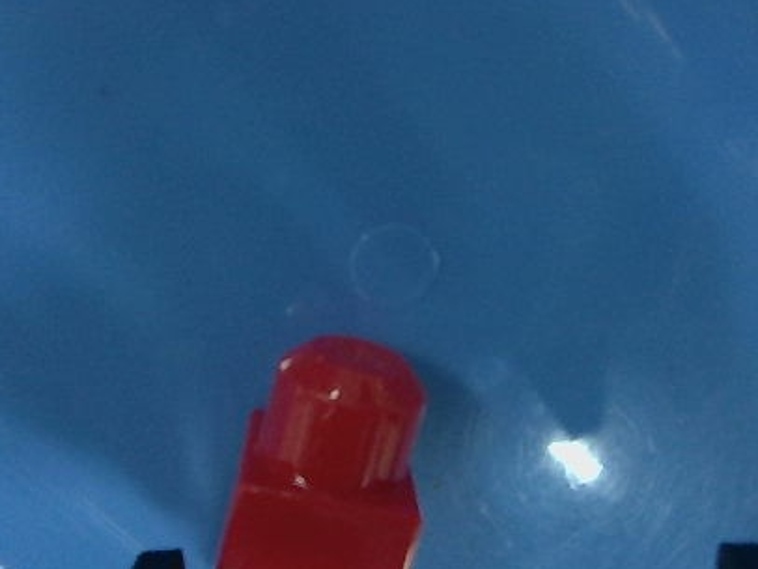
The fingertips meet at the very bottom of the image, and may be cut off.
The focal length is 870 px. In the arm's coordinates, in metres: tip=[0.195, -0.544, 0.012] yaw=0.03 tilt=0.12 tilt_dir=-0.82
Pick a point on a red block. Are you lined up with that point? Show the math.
Red block: at (322, 532)
Where the gripper would land: (434, 525)
Gap right in the picture: about -0.023 m
Gap up in the picture: about 0.017 m
Picture right, in the arm's axes = (cos(yaw), sin(yaw)) = (cos(0.03), sin(0.03)) = (1.000, 0.030)
Picture up, in the arm's axes = (-sin(yaw), cos(yaw)) = (-0.030, 1.000)
Move = gap right * picture right + gap up * picture up = -0.023 * (1.000, 0.030) + 0.017 * (-0.030, 1.000) = (-0.024, 0.016) m
Goal = tip + move = (0.195, -0.544) + (-0.024, 0.016) = (0.171, -0.528) m
Length of the move = sqrt((-0.024)^2 + 0.016^2) = 0.029 m
Lined up (within 0.02 m)? 0.029 >= 0.02, so no
